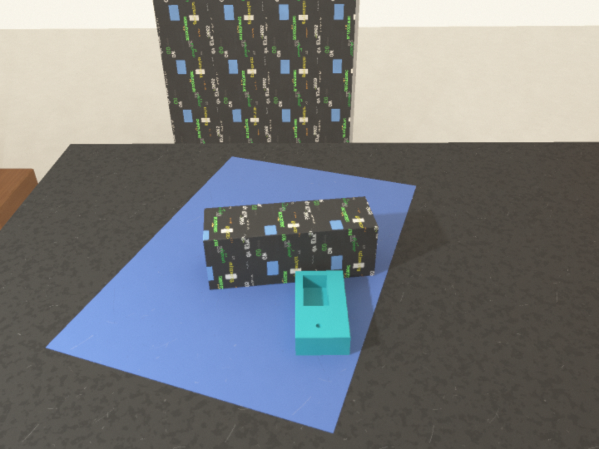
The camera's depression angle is 34°.
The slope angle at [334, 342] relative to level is 90°.
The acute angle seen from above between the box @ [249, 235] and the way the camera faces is 83°.
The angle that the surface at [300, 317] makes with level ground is 0°.
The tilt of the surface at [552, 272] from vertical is 90°.
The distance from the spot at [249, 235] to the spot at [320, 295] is 10 cm.
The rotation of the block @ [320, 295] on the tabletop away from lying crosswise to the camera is 90°.
